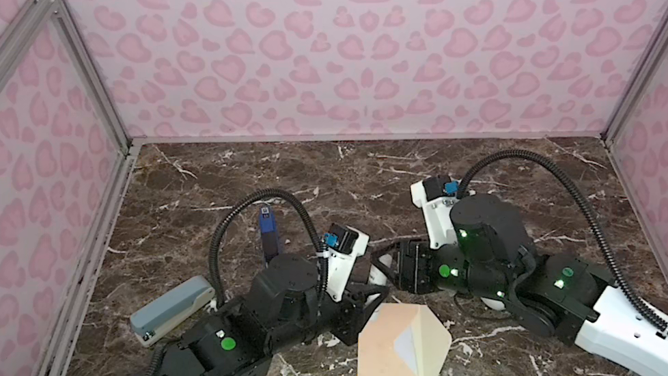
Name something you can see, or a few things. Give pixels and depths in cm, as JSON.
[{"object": "white letter paper", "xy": [403, 344], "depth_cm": 91.1}, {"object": "grey blue rectangular box", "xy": [147, 325], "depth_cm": 87.6}]
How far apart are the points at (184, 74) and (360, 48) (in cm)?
39.3
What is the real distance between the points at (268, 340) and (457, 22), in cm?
75.8
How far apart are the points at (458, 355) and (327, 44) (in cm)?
66.5
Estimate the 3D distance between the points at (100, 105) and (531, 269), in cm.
99.0
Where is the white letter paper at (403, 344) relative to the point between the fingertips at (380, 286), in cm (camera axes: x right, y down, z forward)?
5.4, 13.9, 17.8
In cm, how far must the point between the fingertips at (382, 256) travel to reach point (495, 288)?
19.3
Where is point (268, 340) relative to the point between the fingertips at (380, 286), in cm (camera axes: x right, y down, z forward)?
-13.8, 2.6, -16.6
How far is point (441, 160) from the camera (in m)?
1.185
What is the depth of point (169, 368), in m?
0.516
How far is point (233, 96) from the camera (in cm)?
117.4
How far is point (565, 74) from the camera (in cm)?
113.2
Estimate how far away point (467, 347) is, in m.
0.904
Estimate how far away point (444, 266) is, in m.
0.616
